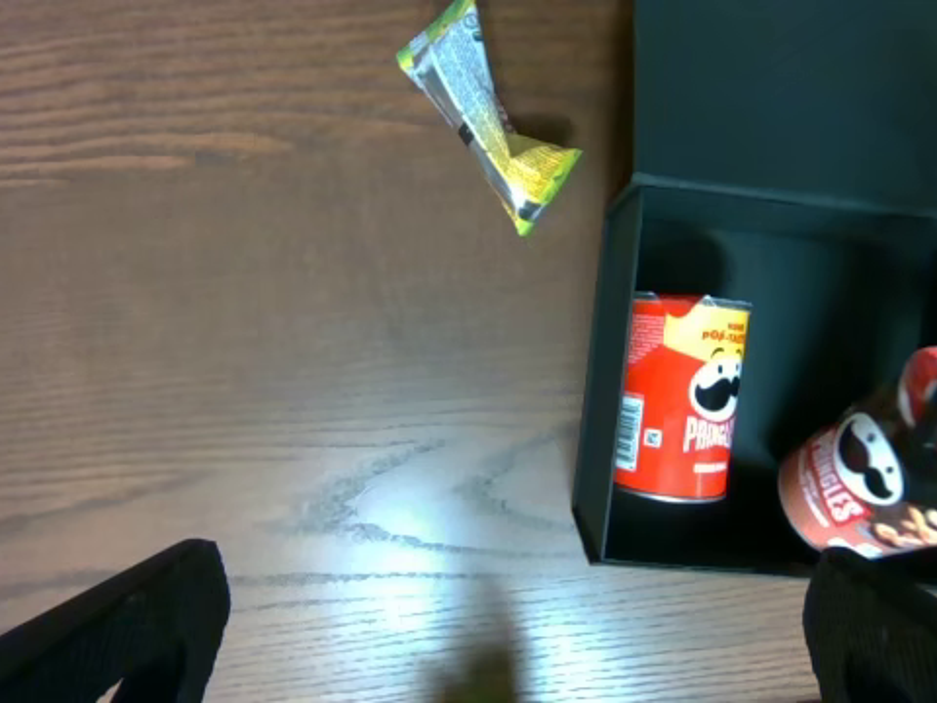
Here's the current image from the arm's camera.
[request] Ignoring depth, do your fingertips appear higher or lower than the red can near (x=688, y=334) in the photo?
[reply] In the photo, the fingertips appear lower than the red can near (x=688, y=334).
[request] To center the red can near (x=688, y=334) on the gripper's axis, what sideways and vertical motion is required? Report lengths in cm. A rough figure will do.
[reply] Move 8 cm right and 6 cm down.
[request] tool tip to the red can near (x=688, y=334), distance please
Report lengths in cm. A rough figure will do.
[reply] The red can near (x=688, y=334) is 23 cm away.
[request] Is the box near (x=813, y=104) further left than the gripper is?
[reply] No.
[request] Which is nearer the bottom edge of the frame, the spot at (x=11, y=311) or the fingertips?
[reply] The fingertips are nearer the bottom of the frame than the spot at (x=11, y=311).
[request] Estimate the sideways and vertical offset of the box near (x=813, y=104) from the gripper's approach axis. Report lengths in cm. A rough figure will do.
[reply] It's 14 cm right and 5 cm up.
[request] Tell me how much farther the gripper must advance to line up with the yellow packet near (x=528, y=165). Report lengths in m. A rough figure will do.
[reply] Roughly 0.27 m ahead of the tips.
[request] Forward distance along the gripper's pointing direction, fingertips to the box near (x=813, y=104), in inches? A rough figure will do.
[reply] 10 in forward.
